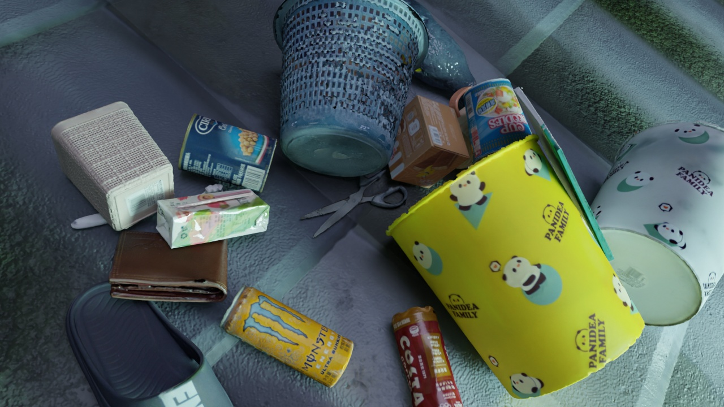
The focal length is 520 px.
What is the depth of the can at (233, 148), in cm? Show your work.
Endpoints: (183, 139), (270, 165)
Physical size ≈ 11.8 cm
Size in pixels = sqrt((270 - 183)^2 + (165 - 139)^2) = 91 px
Distance = focal length * physical size / size in pixels = 520 * 11.8 / 91 = 67.4 cm
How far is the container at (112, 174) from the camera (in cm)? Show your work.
Endpoints: (77, 115), (151, 215)
Physical size ≈ 14.4 cm
Size in pixels = sqrt((151 - 77)^2 + (215 - 115)^2) = 124 px
Distance = focal length * physical size / size in pixels = 520 * 14.4 / 124 = 60.4 cm
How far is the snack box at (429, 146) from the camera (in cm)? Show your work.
Endpoints: (420, 96), (420, 186)
Physical size ≈ 13.6 cm
Size in pixels = 186 - 96 = 90 px
Distance = focal length * physical size / size in pixels = 520 * 13.6 / 90 = 78.6 cm
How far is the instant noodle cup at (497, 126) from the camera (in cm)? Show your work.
Endpoints: (476, 84), (503, 147)
Physical size ≈ 10.0 cm
Size in pixels = sqrt((503 - 476)^2 + (147 - 84)^2) = 69 px
Distance = focal length * physical size / size in pixels = 520 * 10.0 / 69 = 75.4 cm
